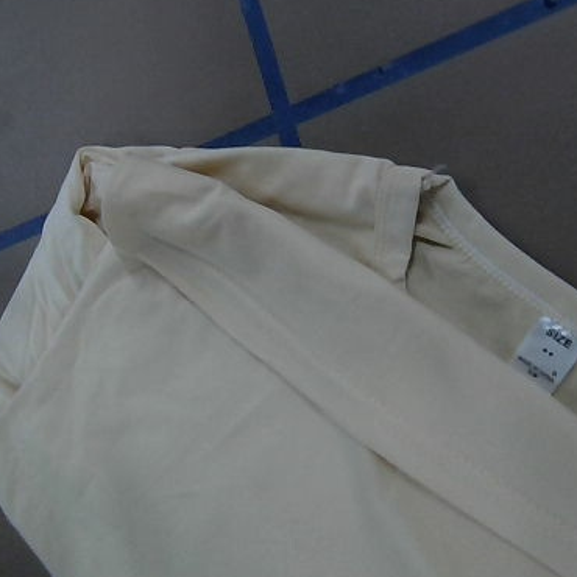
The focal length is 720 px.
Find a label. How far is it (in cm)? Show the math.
Pixel: (549, 353)
Endpoints: (532, 375), (567, 328)
Apparent size = sqrt((567 - 532)^2 + (375 - 328)^2) = 59 px
True size: about 2.4 cm
Depth = focal length * true size / apparent size = 720 * 2.4 / 59 = 29.3 cm
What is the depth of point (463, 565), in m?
0.294
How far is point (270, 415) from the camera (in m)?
0.337
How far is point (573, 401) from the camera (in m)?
0.280
